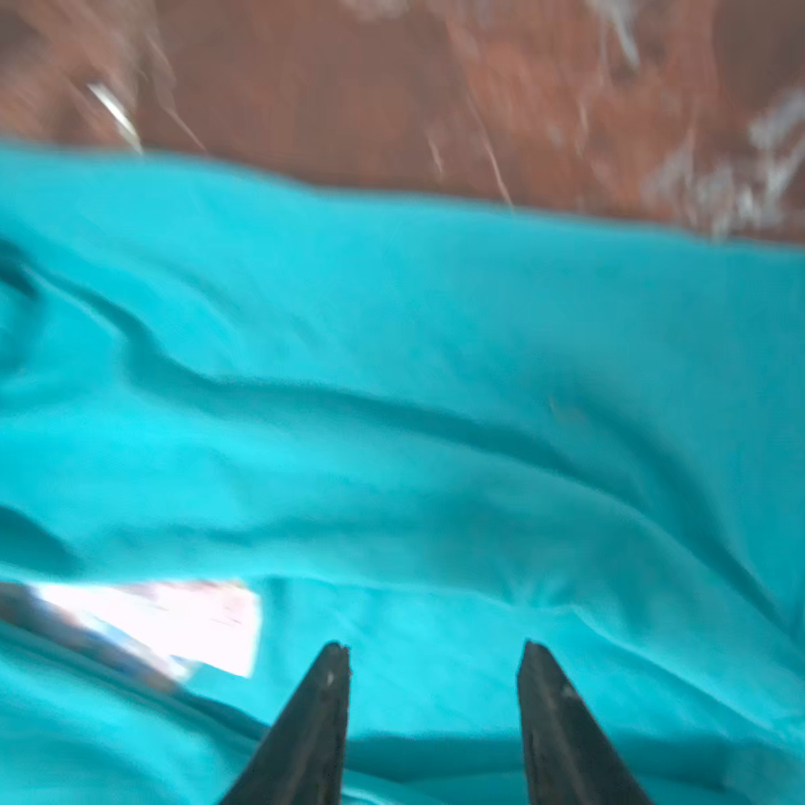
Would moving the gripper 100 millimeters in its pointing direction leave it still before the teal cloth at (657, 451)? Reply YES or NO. NO
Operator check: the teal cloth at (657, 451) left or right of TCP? Right!
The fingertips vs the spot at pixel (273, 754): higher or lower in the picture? Higher
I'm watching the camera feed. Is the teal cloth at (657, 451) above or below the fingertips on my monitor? Above
